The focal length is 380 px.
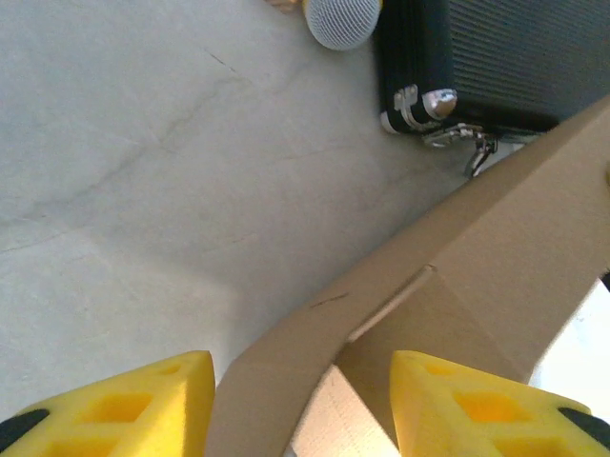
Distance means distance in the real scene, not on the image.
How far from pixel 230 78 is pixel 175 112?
0.04m

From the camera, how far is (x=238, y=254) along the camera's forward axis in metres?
0.24

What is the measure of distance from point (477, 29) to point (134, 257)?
0.27 metres

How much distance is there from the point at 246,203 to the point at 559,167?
167 mm

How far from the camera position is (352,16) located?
238mm

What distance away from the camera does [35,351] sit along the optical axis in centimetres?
18.4

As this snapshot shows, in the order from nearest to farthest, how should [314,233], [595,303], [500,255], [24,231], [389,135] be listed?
[500,255]
[24,231]
[314,233]
[389,135]
[595,303]

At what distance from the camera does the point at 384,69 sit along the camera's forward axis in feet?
0.93

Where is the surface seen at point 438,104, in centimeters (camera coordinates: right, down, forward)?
(9.2, -8.3, 24.6)

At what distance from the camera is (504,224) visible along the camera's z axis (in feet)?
0.41

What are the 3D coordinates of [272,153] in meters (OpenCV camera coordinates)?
(-0.018, -0.051, 0.252)

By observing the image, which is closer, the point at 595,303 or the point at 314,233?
the point at 314,233

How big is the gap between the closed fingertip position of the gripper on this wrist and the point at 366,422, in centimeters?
22.1

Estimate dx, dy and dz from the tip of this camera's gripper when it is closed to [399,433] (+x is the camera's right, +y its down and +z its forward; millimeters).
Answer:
(23, 12, -6)

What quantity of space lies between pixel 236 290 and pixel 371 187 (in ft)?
0.43

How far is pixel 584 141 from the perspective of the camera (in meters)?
0.15

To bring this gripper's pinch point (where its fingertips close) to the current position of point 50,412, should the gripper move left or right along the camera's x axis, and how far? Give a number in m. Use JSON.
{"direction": "left", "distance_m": 0.043}

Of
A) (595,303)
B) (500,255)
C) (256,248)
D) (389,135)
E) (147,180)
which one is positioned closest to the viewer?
(500,255)

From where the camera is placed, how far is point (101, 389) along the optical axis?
71 millimetres

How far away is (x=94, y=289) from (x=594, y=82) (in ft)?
1.43

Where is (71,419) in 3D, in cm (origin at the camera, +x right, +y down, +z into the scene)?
(-3.8, 3.1, 6.1)

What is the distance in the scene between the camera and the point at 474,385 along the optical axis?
0.234 ft

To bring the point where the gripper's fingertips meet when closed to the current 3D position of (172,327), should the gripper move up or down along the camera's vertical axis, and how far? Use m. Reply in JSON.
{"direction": "down", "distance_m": 0.021}

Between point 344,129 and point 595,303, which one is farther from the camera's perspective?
point 595,303

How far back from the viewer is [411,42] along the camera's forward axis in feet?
0.84

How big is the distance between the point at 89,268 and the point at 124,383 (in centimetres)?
14.6
